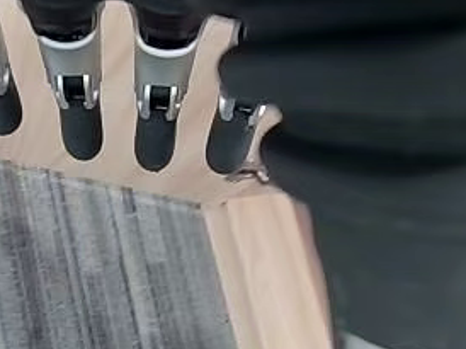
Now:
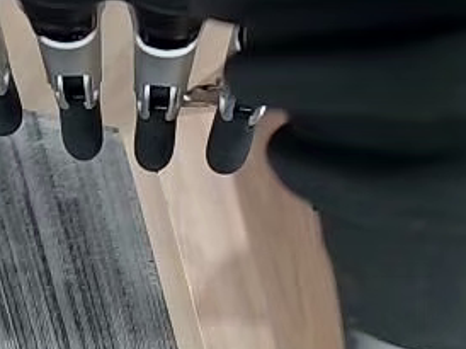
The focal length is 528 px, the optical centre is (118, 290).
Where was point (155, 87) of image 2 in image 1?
on the gripper
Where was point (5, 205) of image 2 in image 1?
[103, 265]
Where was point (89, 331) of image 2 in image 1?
out of view
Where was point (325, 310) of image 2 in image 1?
out of view
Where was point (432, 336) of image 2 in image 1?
on the gripper
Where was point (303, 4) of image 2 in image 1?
on the gripper
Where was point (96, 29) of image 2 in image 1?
on the gripper
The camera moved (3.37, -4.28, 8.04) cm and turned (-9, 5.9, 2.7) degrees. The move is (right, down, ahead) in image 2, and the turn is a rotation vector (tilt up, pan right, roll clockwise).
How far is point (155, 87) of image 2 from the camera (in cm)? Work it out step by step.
In image 1: it moves with the camera, so can't triangulate
Estimated depth ≈ 15.3 cm
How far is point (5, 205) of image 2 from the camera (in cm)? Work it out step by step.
In image 1: (103, 265)
Lens distortion: small
Corrected for the turn = (103, 265) rotated by (9, -5.9, -2.7) degrees = (44, 182)
Shift in x = 44 - 5 = 39 px
Pixels from centre = 44 - 118 = -74 px
Depth = (focal length × move right - pixels from centre × move ahead) / shift = (528 × 3.37 - (-74) × 8.04) / 39 = (1779.36 - (-594.96)) / 39 = 2374.32 / 39 = 60.9 cm
